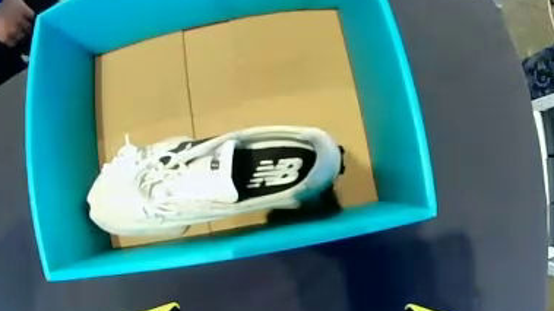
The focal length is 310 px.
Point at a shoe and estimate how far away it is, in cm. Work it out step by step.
Location: (167, 186)
Edges: (211, 139), (218, 218)
Apparent size = sqrt((218 - 211)^2 + (218 - 139)^2) = 79 px
True size: about 7.2 cm
Distance = focal length * true size / apparent size = 310 * 7.2 / 79 = 28.3 cm
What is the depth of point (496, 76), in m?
0.381
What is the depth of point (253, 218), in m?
0.369
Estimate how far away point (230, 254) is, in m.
0.230
